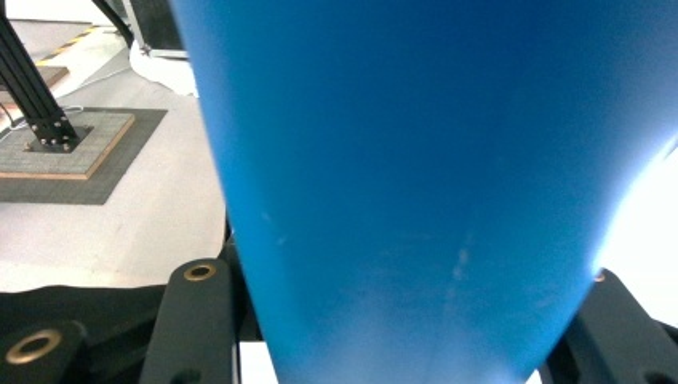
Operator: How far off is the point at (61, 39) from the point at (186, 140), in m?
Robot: 1.587 m
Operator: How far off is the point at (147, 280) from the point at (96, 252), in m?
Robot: 0.208 m
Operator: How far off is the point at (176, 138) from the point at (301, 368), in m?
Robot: 1.545 m
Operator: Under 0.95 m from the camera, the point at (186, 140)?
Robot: nope
